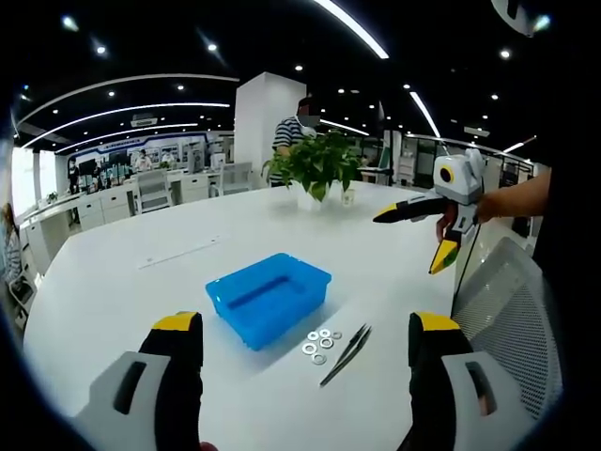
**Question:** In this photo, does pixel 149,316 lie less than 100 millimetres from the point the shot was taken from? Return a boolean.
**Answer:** False

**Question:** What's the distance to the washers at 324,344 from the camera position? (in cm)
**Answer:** Around 23.8 centimetres.

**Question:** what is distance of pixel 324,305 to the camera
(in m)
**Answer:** Around 0.315 metres.

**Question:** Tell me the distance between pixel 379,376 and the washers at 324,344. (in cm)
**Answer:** Around 9.1 centimetres.

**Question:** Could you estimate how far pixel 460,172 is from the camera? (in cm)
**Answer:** Around 20.6 centimetres.

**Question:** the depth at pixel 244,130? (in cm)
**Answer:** Around 325.7 centimetres.

